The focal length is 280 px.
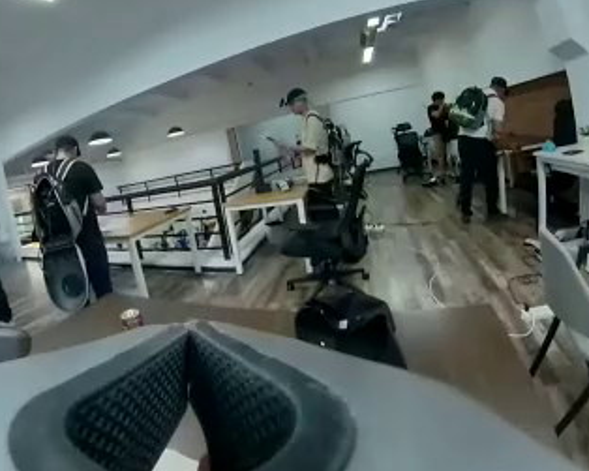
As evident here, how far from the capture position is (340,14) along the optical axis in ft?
6.590

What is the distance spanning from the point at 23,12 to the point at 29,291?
358.1 centimetres

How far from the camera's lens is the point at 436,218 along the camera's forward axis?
141.18 inches

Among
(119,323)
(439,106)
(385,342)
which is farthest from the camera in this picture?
(439,106)

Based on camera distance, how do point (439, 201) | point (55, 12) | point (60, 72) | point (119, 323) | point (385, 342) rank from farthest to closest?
point (439, 201) → point (60, 72) → point (55, 12) → point (119, 323) → point (385, 342)

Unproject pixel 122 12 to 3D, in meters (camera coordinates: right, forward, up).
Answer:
(-1.770, 2.143, 2.527)

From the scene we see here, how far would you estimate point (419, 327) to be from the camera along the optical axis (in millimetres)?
654

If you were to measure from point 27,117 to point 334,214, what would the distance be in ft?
15.499

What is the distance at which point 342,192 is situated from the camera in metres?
2.826

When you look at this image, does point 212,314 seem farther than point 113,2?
No

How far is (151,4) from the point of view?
2.107 meters

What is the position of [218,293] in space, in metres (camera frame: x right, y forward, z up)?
(-0.661, 2.524, -0.542)

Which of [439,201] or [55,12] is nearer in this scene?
[55,12]

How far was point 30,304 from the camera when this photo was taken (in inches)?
88.06

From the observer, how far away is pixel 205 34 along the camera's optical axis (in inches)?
86.73

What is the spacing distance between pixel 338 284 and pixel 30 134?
15.719 ft

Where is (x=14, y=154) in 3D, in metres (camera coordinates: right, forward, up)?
(-4.688, 3.096, 1.238)

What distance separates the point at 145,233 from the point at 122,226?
1.321 ft

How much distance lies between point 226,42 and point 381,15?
1436 mm

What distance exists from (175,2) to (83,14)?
148.3cm

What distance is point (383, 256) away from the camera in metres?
2.876

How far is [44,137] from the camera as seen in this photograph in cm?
289.5

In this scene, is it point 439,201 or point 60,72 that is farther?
point 439,201
